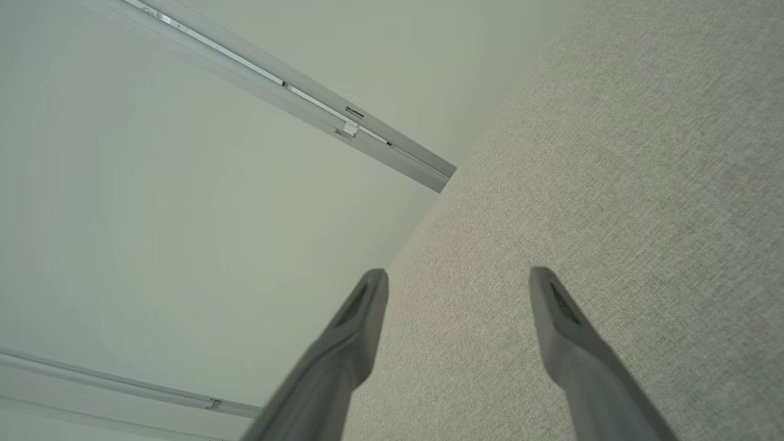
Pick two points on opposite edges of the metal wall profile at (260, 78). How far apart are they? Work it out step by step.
Actual span ≈ 7.4 cm
Edges: (253, 93), (272, 57)
Span in the image = √((272 - 253)² + (93 - 57)²) = 41 px
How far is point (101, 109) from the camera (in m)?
0.631
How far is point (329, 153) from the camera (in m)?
0.734
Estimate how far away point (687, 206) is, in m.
0.172
